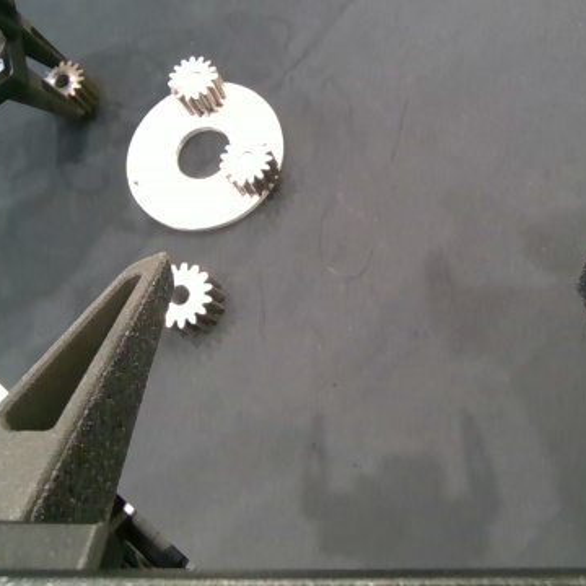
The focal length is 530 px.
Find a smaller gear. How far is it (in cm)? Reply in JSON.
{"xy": [196, 82], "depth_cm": 44.2}
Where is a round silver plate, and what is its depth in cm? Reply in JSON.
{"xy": [196, 204], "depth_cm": 43.9}
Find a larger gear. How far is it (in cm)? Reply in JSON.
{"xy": [69, 80], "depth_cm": 46.5}
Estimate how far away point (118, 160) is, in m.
0.471
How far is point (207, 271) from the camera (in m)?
0.430
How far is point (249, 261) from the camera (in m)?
0.427
